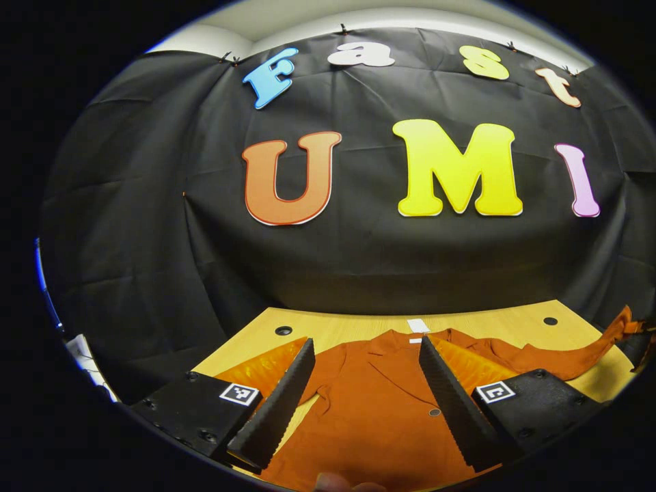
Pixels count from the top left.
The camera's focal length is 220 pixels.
The spot at (x=369, y=214) closer than 86 cm to the lens?
[A] No [B] Yes
B

distance from camera to the spot at (x=375, y=390)?
[A] 32 cm [B] 81 cm [C] 51 cm [D] 130 cm
A

Say how far the spot at (x=529, y=166) is from the spot at (x=369, y=214).
[A] 30 cm [B] 84 cm [C] 50 cm [D] 142 cm
C

Looking at this photo, what's the depth of the spot at (x=465, y=111)?
[A] 87 cm [B] 41 cm [C] 20 cm
B

